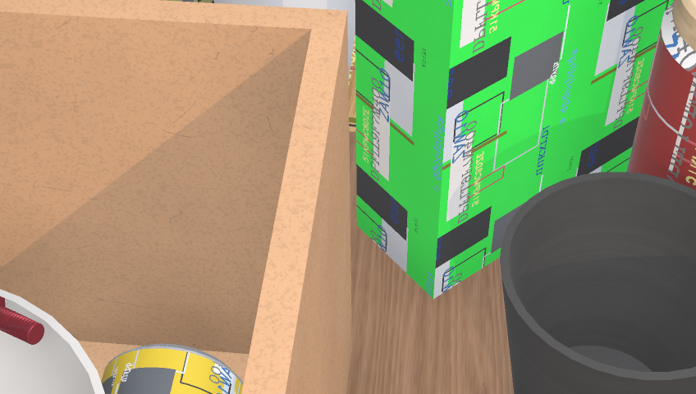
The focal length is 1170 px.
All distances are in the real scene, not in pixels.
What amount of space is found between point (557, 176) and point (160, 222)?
0.571 ft

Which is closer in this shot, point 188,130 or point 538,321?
point 188,130

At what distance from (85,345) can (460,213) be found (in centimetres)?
15.9

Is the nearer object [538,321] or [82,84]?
[82,84]

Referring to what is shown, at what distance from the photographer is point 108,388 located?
40.1cm

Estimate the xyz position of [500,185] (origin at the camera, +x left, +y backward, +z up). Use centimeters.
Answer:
(-6.0, -46.4, 0.5)

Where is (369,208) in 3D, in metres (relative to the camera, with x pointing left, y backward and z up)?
(-0.009, -0.496, -0.005)

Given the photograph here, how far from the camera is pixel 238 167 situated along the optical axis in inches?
15.27

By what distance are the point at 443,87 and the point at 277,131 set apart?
65mm

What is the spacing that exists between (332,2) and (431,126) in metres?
0.097

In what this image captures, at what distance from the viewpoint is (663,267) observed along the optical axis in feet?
1.415

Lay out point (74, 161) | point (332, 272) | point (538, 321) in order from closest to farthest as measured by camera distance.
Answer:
point (332, 272) → point (74, 161) → point (538, 321)

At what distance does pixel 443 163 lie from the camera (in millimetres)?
428

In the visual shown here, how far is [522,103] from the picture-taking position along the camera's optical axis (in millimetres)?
438

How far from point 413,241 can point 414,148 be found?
52 millimetres

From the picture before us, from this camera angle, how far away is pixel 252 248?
418 millimetres

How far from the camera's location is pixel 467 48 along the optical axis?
394mm

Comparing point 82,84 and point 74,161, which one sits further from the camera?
point 74,161

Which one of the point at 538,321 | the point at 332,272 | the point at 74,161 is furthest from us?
the point at 538,321

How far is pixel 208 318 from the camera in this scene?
0.451m

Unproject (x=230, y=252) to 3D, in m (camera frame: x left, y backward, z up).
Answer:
(0.042, -0.421, -0.020)

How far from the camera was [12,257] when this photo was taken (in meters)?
0.436

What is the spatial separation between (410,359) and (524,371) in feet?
0.250
